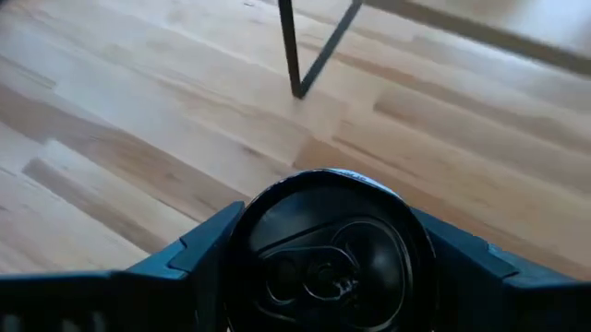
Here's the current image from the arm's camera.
Out of the spot at pixel (219, 132) and the spot at pixel (275, 233), which one is the farther away?
the spot at pixel (219, 132)

What's farther from the viewpoint: the spot at pixel (154, 143) or the spot at pixel (479, 318)?
the spot at pixel (154, 143)

From where this photo was taken, how far away is the spot at pixel (344, 164)?
0.289 meters

What's the camera's distance to the spot at pixel (325, 134)?
0.302 meters

For this image, determine the depth of the spot at pixel (343, 52).
0.337 meters

